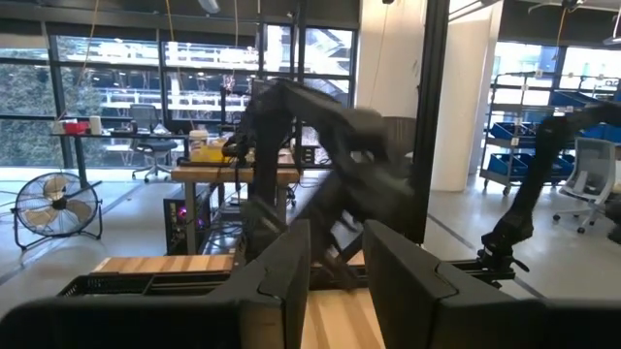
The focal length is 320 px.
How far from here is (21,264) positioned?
2423 millimetres

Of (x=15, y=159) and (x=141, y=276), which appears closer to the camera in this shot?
(x=141, y=276)

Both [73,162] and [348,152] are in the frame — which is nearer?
[348,152]

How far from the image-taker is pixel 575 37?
174.23 inches

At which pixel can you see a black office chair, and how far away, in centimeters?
(155,145), 431.3 centimeters

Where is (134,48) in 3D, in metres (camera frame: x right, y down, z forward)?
(-2.346, -1.698, 4.102)

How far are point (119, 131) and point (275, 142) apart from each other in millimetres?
4278

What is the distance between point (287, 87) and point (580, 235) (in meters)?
4.099

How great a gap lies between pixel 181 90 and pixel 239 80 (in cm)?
78.6

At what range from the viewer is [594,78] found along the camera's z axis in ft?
14.593

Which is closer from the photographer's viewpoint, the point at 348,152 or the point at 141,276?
the point at 348,152

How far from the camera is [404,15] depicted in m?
4.149

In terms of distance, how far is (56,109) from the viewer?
415.9 cm

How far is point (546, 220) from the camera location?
3.705m

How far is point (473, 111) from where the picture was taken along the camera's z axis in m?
4.251

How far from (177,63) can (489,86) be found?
172.88 inches

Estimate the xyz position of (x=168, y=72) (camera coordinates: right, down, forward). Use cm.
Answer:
(-192.8, -141.2, 417.8)

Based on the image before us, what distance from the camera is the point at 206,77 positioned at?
4197 millimetres

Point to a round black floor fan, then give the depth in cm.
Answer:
(45, 209), 273.4 cm
